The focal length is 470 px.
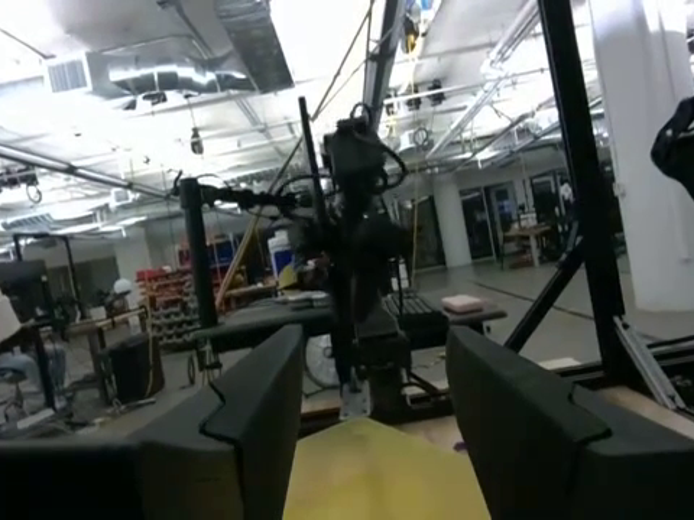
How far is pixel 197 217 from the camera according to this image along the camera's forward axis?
108.3 cm

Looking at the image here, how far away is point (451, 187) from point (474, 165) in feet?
1.225

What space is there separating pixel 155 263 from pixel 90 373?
1.593 metres

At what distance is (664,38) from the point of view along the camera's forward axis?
3.382m

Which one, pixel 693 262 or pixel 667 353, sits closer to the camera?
pixel 667 353

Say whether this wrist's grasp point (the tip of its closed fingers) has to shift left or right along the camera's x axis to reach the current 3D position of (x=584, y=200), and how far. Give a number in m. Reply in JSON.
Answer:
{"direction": "right", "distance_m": 0.366}

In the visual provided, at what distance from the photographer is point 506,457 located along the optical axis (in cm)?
7.8

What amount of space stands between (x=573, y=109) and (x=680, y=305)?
140.18 inches

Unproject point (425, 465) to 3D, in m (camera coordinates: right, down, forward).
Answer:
(0.082, 0.216, 0.489)

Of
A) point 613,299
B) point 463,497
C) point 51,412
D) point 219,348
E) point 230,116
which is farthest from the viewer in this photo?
point 230,116

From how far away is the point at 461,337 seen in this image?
0.322 ft

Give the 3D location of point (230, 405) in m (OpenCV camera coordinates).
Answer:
(-0.017, 0.021, 0.067)

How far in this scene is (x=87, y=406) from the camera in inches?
136.57

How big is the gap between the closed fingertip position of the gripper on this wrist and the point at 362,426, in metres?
0.519

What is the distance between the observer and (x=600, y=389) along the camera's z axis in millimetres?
746

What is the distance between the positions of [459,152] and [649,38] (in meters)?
2.170

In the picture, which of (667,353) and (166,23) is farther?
(166,23)

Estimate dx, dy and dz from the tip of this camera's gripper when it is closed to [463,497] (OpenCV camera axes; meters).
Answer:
(0.099, 0.197, 0.317)

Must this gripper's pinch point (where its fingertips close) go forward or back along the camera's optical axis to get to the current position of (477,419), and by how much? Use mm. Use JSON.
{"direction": "back", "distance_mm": 22}

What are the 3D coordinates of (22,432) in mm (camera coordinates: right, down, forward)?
(-2210, 1176, 3077)

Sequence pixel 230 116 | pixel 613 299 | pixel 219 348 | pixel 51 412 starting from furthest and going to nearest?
pixel 230 116, pixel 51 412, pixel 219 348, pixel 613 299

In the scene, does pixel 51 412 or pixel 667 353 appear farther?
pixel 51 412

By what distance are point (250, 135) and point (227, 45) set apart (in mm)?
1418

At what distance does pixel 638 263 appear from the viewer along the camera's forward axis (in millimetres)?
3619

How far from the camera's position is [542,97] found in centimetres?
511.3

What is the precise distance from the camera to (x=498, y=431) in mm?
80

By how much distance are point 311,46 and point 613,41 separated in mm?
2267
